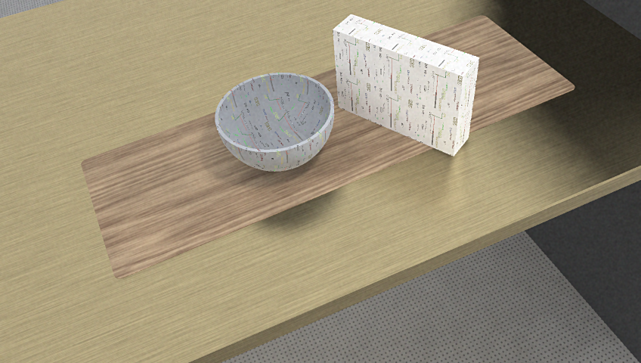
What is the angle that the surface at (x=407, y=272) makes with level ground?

~89°

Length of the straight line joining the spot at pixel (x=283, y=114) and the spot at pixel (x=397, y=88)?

~6 inches

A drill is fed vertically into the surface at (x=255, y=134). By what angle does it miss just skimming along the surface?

~48°

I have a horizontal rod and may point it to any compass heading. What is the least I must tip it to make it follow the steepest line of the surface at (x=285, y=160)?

~77°

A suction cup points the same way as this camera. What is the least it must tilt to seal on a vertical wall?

~47°

